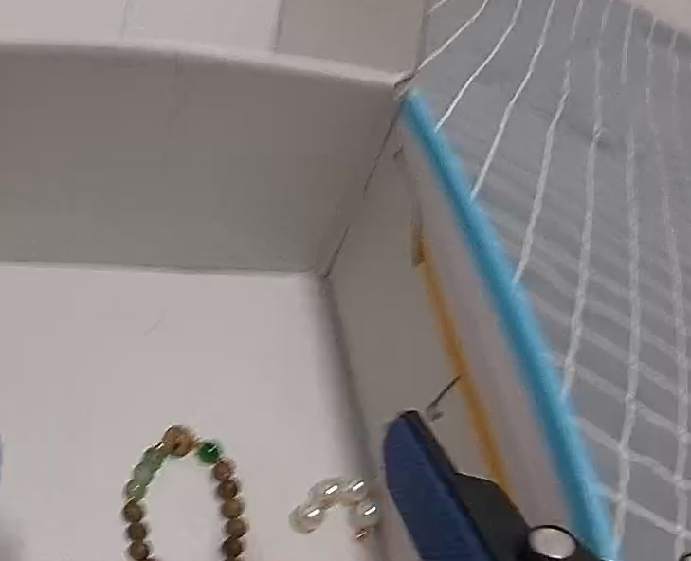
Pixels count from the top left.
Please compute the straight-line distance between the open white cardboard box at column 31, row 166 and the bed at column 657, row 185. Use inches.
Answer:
roughly 24 in
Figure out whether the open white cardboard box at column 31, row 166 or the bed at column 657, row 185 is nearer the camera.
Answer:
the open white cardboard box
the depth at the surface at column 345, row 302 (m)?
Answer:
roughly 0.28 m
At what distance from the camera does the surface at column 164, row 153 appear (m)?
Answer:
roughly 0.22 m
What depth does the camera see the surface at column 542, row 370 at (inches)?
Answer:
roughly 6 in
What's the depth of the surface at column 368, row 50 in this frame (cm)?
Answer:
roughly 27 cm
